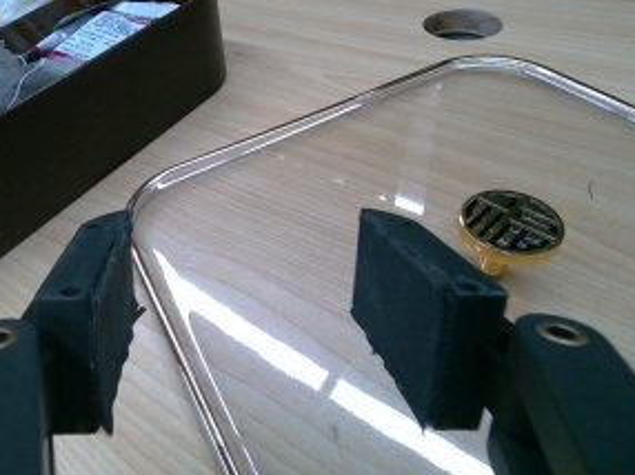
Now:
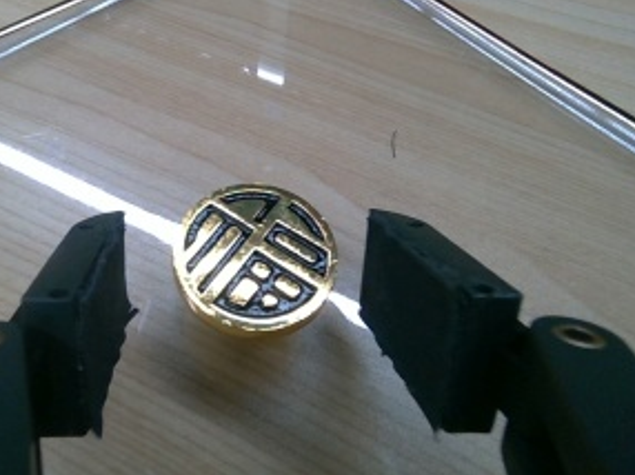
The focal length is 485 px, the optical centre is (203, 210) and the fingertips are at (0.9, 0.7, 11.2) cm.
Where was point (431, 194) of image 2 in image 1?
[624, 220]
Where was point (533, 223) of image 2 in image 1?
out of view
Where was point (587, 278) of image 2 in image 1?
out of view
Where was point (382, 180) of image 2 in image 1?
[582, 211]
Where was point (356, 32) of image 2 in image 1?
[555, 123]
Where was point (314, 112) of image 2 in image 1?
[523, 169]
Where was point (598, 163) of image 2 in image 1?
out of view
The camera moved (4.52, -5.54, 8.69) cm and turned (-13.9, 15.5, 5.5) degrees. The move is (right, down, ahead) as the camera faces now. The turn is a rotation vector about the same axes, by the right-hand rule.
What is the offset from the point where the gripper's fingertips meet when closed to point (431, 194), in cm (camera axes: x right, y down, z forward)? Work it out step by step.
In image 1: (624, 220)
Lens distortion: small
Without the rotation = (624, 220) rotated by (13.9, -15.5, -5.5) degrees = (437, 79)
Disparity in y = 79 - 194 = -115 px
Pixels from centre = 79 - 210 = -131 px
Depth = (focal length × move down - pixels from centre × move ahead) / disparity = (485 × (-5.54) - (-131) × 8.69) / (-115) = (-2686.9 - (-1138.39)) / (-115) = -1548.51 / (-115) = 13.5 cm
Right of the camera = (x - centre x) × depth / focal length = (431 - 203) × 13.5 / 485 = 6.3 cm
Down from the camera = (y - centre y) × depth / focal length = (194 - 210) × 13.5 / 485 = -0.4 cm
Offset = (right, down, depth) - fingertips = (6.3, -0.4, 13.5) - (0.9, 0.7, 11.2) = (5.4, -1.1, 2.3) cm
Between the fingers? no
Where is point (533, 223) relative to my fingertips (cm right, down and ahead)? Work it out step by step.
In image 1: out of view, so can't triangulate
Estimated depth ≈ 13.1 cm
Right of the camera = (x - centre x) × depth / focal length = (533 - 203) × 13.1 / 485 = 8.9 cm
Down from the camera = (y - centre y) × depth / focal length = (223 - 210) × 13.1 / 485 = 0.4 cm
Offset = (right, down, depth) - fingertips = (8.9, 0.4, 13.1) - (0.9, 0.7, 11.2) = (8.0, -0.3, 1.9) cm
Between the fingers? no
